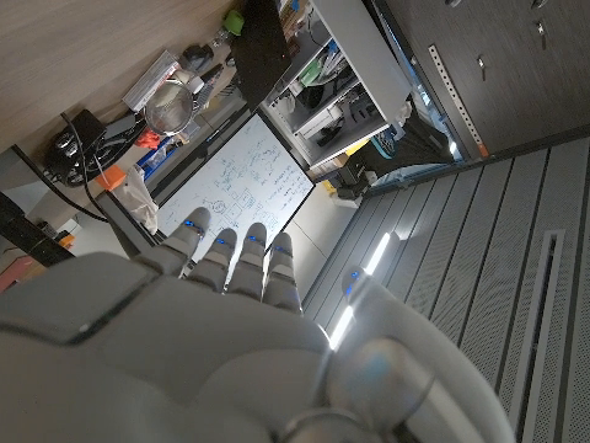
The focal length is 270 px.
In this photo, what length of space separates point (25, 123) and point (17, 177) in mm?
223

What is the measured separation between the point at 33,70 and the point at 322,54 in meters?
1.808

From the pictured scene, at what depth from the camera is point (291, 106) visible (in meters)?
2.378

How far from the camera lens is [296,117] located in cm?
240.7

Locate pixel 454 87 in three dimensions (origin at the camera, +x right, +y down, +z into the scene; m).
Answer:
(1.023, -0.790, 1.761)

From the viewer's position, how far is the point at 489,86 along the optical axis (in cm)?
164.9

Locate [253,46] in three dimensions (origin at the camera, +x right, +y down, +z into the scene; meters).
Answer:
(-0.114, -0.447, 0.765)

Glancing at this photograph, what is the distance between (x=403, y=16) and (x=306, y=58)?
2.053 feet

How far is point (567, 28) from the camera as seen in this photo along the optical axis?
4.293 feet

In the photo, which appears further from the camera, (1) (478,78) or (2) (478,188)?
(2) (478,188)

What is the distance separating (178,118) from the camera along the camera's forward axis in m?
0.768

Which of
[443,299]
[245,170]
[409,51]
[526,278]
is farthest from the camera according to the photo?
[245,170]

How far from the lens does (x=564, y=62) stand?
1392 mm

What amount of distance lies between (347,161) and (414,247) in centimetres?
87.9

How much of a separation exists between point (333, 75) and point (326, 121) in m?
0.355

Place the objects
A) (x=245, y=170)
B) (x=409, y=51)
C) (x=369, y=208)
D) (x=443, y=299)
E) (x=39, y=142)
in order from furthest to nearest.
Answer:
(x=369, y=208)
(x=245, y=170)
(x=409, y=51)
(x=443, y=299)
(x=39, y=142)

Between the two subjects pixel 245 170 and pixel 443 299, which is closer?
pixel 443 299

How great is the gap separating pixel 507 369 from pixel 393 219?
137.1 cm

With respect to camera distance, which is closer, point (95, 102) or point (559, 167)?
point (95, 102)

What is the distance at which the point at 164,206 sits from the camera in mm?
1772

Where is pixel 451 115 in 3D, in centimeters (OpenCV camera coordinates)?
(107.7, -67.3, 187.8)

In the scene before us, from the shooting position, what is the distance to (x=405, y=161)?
225.0 centimetres

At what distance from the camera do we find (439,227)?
193.7 centimetres
